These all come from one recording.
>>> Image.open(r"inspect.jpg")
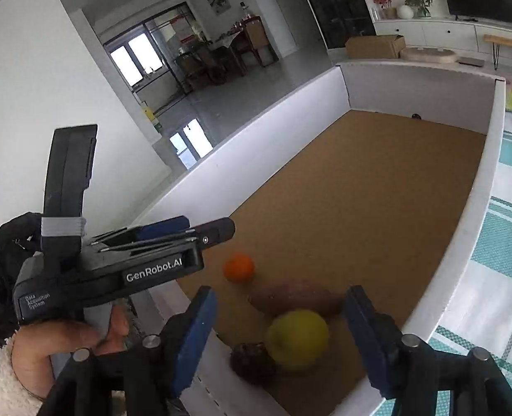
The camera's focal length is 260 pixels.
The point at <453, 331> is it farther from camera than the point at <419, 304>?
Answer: Yes
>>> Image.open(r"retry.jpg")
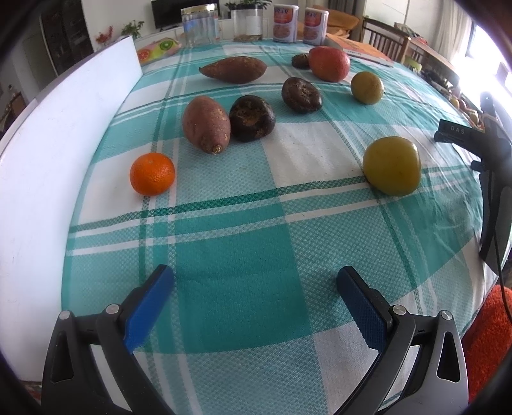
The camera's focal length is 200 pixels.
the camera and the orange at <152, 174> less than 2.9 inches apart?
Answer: No
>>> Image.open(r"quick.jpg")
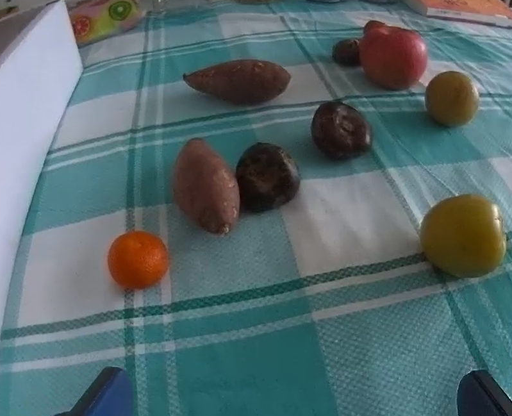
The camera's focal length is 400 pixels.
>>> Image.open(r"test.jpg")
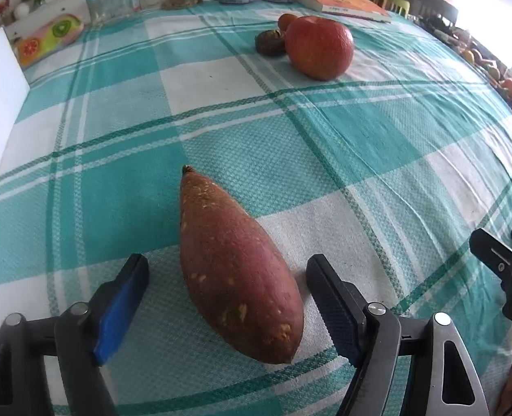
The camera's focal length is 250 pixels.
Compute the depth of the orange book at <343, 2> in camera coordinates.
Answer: Roughly 14 inches
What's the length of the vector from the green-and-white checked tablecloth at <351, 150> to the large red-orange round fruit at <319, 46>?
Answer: Roughly 4 inches
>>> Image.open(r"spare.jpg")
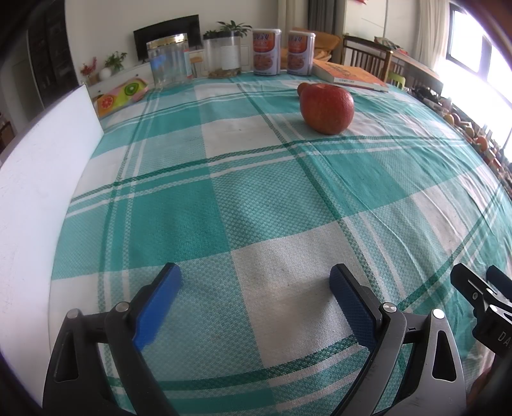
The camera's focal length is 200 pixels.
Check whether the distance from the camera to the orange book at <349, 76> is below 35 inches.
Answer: Yes
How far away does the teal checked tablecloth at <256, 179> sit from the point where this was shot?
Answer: Roughly 6 inches
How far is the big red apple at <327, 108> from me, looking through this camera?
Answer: Roughly 7 inches
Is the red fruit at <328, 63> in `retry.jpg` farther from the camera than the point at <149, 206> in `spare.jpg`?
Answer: Yes
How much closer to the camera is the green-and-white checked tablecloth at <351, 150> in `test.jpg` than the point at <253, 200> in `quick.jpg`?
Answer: 3 inches
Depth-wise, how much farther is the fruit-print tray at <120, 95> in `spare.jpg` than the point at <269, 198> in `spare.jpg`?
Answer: Roughly 5 inches
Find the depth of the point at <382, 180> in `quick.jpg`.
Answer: Roughly 10 inches
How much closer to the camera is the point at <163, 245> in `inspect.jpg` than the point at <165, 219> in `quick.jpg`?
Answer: 5 inches
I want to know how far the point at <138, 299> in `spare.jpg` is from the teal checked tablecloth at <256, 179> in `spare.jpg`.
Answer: Roughly 5 inches
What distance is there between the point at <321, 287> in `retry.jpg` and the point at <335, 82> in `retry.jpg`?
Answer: Roughly 11 inches
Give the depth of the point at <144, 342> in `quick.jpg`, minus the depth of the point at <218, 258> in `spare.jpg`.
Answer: 3 inches
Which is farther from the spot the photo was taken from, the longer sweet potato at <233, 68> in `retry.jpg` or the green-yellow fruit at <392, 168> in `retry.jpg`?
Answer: The longer sweet potato
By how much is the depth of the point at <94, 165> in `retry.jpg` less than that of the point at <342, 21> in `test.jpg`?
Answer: 7 inches
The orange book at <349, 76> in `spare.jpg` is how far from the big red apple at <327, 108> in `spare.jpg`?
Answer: Roughly 13 inches
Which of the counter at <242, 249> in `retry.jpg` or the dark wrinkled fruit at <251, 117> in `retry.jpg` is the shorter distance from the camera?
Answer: The counter
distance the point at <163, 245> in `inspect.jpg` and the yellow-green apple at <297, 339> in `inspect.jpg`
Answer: Roughly 5 inches
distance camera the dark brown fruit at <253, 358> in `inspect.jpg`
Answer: Roughly 7 inches
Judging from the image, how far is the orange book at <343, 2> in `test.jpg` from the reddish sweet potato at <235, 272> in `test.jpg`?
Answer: Roughly 21 inches
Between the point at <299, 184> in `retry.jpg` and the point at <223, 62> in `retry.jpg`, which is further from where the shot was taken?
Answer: The point at <223, 62> in `retry.jpg`
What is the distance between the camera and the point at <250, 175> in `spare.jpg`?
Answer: Roughly 6 inches
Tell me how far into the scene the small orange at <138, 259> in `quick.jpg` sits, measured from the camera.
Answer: Roughly 8 inches
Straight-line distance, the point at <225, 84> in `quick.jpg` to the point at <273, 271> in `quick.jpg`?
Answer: Roughly 7 inches
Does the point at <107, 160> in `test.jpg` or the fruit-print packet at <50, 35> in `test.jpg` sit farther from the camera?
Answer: The fruit-print packet at <50, 35> in `test.jpg`
